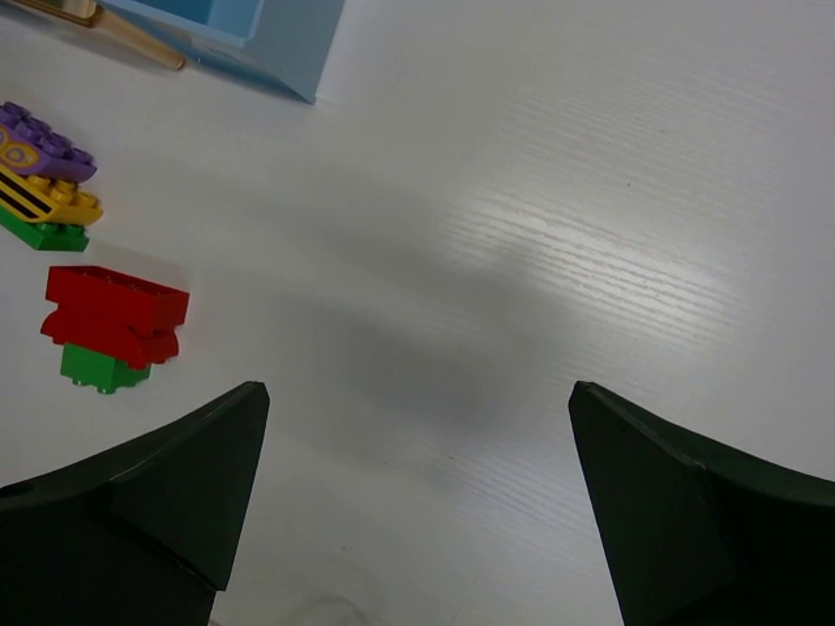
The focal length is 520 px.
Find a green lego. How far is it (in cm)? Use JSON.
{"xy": [85, 365], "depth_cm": 27.6}
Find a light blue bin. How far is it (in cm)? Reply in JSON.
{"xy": [270, 44], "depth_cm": 21.4}
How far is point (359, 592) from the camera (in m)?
0.296
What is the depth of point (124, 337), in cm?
26.9
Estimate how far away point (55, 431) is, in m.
0.319
